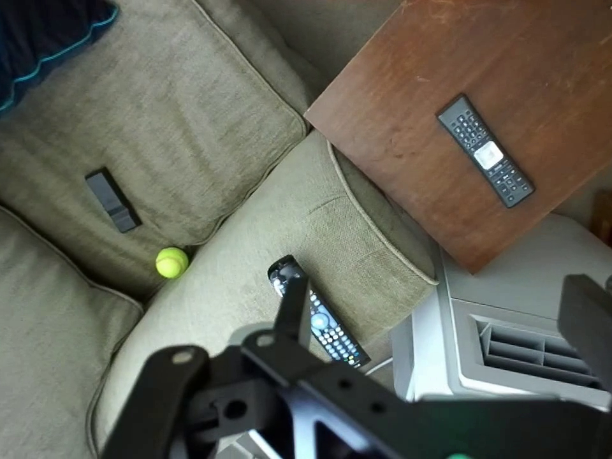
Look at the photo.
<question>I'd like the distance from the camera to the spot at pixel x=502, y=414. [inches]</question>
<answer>Roughly 3.5in.</answer>
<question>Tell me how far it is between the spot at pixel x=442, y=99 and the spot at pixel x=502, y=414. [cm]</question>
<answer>Roughly 66.5cm.</answer>
